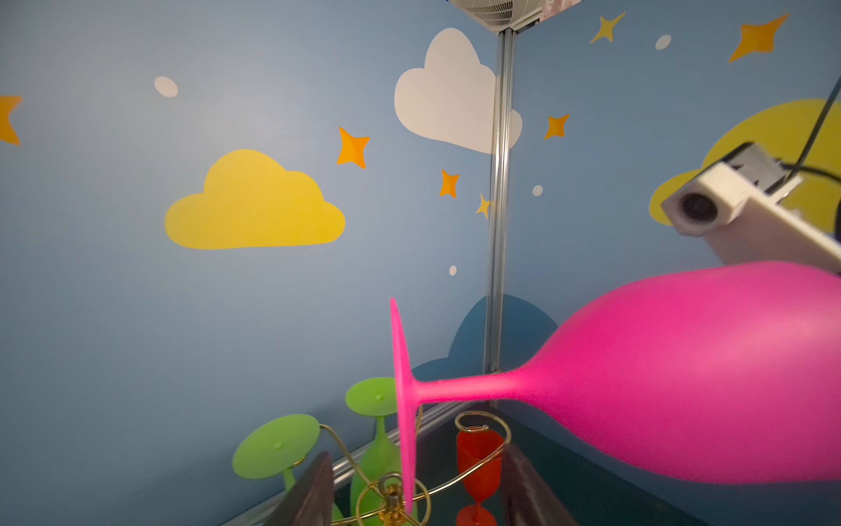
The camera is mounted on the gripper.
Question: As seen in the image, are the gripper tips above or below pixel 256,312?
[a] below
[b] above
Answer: [a]

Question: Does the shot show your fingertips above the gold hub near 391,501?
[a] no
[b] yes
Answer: [b]

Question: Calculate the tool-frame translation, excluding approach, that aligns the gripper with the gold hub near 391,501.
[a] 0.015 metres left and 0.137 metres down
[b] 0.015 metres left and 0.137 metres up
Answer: [a]

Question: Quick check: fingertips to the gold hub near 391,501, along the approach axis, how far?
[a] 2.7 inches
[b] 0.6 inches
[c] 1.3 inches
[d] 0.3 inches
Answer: [a]

